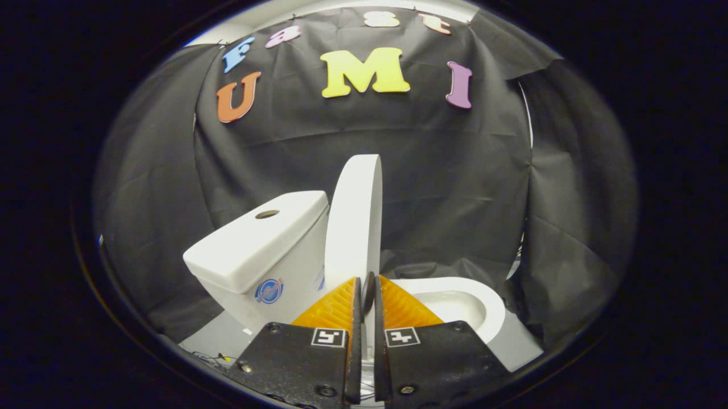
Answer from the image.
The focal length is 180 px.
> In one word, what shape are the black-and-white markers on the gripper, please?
Square
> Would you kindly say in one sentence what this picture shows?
The picture shows a gripper with orange fingertips in front of a white toilet, with colourful letters on a black cloth behind it.
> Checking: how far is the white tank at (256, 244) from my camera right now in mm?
191
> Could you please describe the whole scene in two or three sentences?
A white toilet with its lid raised stands in front of a dark fabric backdrop, seen through a round fisheye view. Colourful letters on the backdrop spell "Fast UMI". At the bottom, a black gripper with orange fingertips and black-and-white markers reaches into view.
